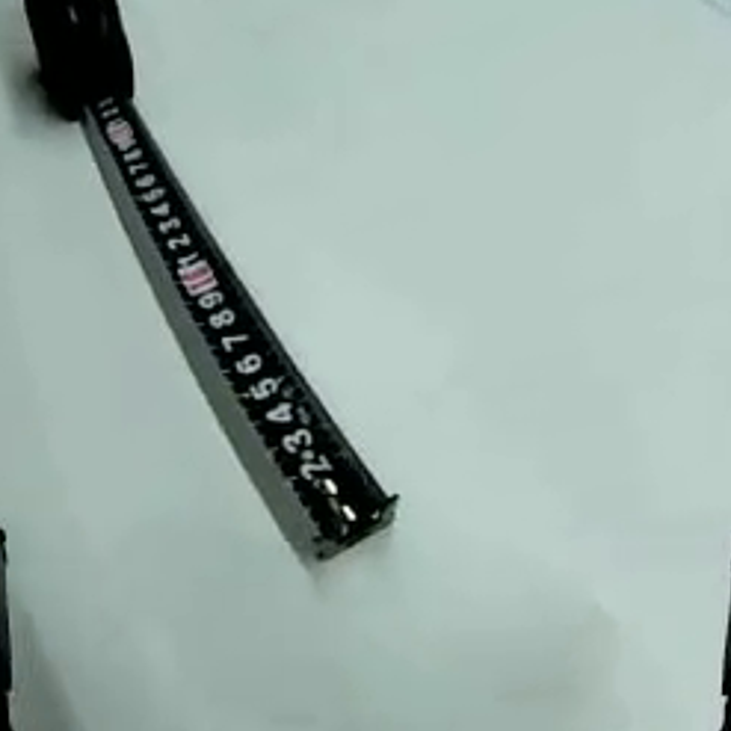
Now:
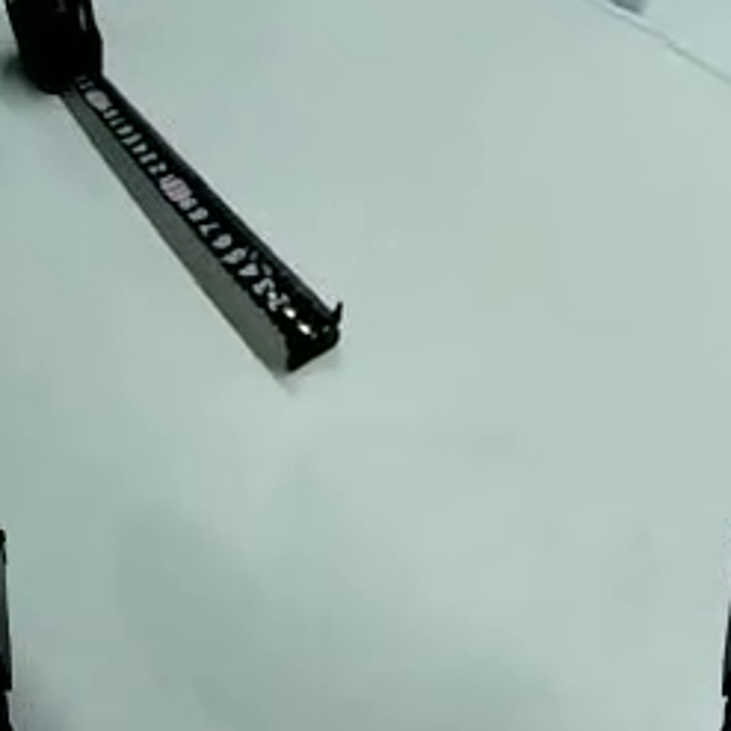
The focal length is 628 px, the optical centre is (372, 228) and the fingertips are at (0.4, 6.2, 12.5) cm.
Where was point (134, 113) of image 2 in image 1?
[161, 152]
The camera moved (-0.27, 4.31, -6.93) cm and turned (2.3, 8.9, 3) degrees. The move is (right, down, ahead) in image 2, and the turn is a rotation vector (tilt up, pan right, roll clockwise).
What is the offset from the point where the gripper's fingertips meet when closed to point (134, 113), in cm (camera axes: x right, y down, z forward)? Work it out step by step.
In image 1: (161, 152)
Lens distortion: too large to triangulate
Depth by eye ≈ 30.4 cm
Right of the camera ≈ -12.2 cm
Down from the camera ≈ -5.9 cm
From the fingertips = (right, down, depth) − fingertips = (-12.2, -5.9, 30.4) − (0.4, 6.2, 12.5) = (-12.6, -12.1, 17.9) cm
If I closed now, would that point be between the fingertips? no
